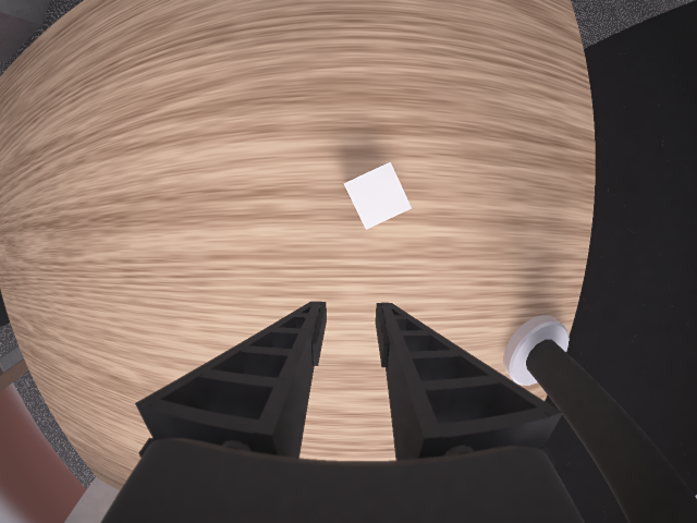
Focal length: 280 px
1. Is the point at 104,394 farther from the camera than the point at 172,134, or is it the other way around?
point at 104,394
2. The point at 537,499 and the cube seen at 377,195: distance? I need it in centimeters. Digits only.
20.5
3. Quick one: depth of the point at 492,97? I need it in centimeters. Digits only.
21.9
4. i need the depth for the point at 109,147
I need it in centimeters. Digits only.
23.4
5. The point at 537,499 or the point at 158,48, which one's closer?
point at 537,499
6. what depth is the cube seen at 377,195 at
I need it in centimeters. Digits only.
21.0
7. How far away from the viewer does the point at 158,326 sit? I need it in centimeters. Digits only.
29.0
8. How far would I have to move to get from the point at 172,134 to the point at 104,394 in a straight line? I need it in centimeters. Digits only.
46.2
